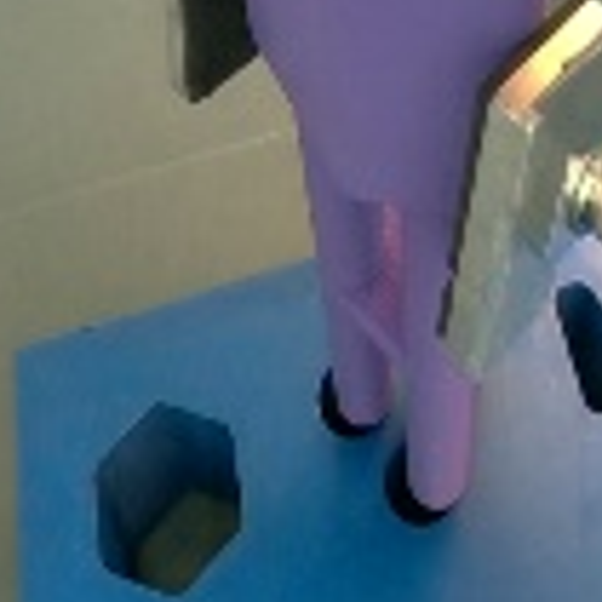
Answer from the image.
Prompt: Tell me the distance from the viewpoint to the point at <134, 404>. No need to be exact. Use a full sentence.
Response: The point at <134, 404> appears at a camera distance of 26 centimeters.

Prompt: Tell me the distance from the camera to the point at <117, 438>. No need to be exact. Use a full sentence.
Response: The point at <117, 438> sits 25 centimeters from the camera.

Prompt: Distance from camera to the point at <564, 455>: does it exceed 12 centimeters?
Response: yes

Prompt: Compute the depth of the point at <169, 203> in camera coordinates. No need to be exact. Use a full sentence.
Response: The estimated depth of the point at <169, 203> from the camera is 35 centimeters.

Prompt: What's the camera depth reading for the point at <404, 507>? No need to be exact. Use a full sentence.
Response: The point at <404, 507> lies at roughly 25 centimeters from the camera.

